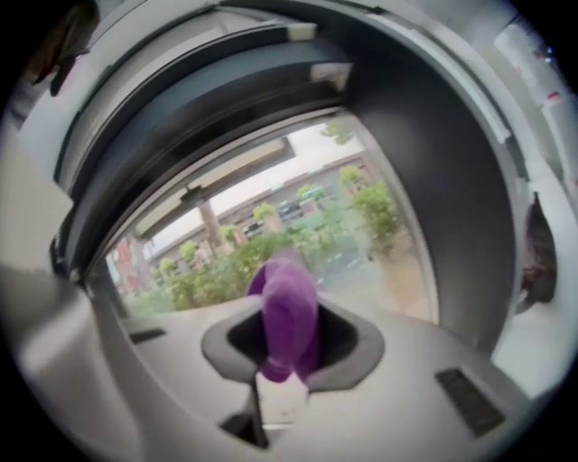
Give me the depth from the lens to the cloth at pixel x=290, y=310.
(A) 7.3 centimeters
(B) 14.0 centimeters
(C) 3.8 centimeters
(A) 7.3 centimeters
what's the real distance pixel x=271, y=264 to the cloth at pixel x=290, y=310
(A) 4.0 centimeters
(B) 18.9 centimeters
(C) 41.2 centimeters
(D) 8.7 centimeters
(A) 4.0 centimeters
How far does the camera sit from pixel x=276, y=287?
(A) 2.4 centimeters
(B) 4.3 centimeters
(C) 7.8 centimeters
(C) 7.8 centimeters
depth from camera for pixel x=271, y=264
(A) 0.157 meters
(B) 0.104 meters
(B) 0.104 meters
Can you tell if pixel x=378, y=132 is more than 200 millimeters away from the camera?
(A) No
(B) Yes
(A) No
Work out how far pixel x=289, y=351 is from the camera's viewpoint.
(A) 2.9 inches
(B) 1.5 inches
(A) 2.9 inches
